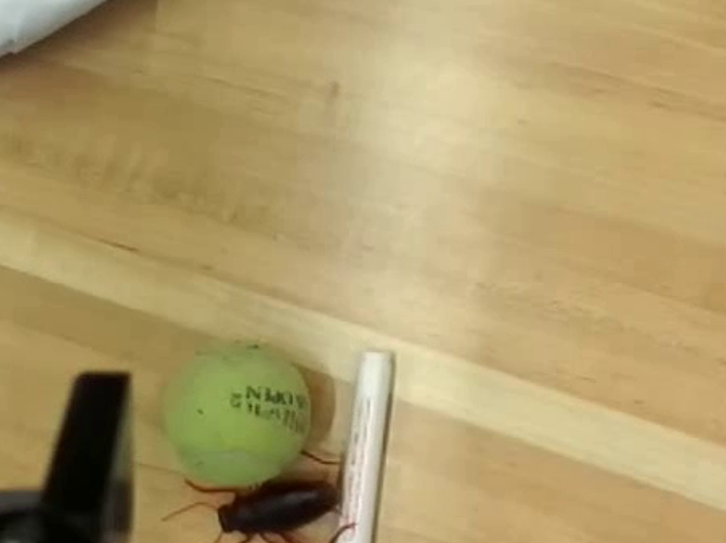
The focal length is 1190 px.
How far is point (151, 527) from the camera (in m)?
0.57
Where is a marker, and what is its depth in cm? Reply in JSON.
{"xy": [379, 366], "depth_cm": 52.5}
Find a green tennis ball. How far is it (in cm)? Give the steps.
Position in the image: (235, 406)
Edges: (164, 415), (311, 415)
Size in the image = 311 - 164 = 147 px
Physical size ~ 6.3 cm
Depth = focal length * physical size / size in the image = 1190 * 6.3 / 147 = 51.0 cm
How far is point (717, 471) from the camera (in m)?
0.50
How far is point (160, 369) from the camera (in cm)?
57.1
